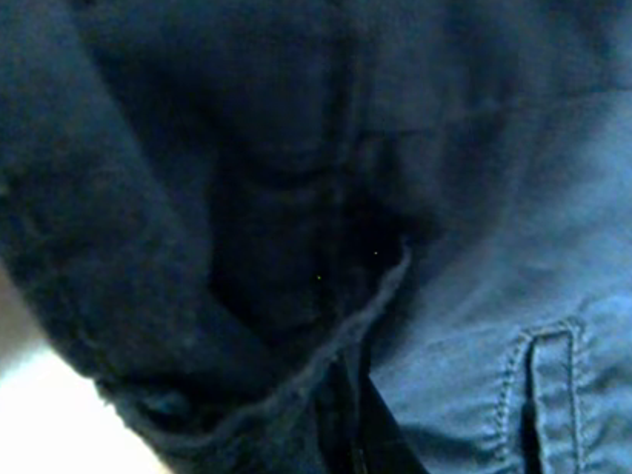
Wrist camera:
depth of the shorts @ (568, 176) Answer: 13.2 centimetres
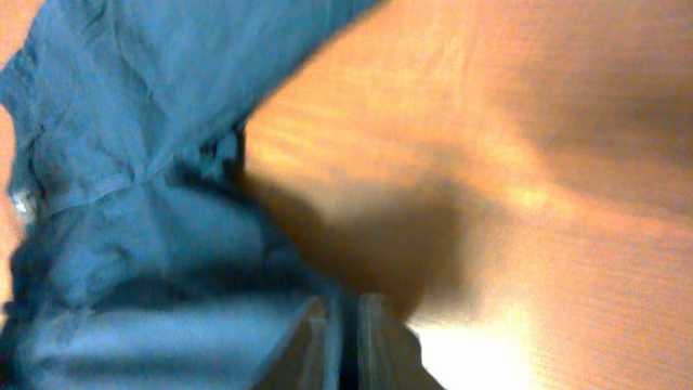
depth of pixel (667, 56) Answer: 19.4 centimetres
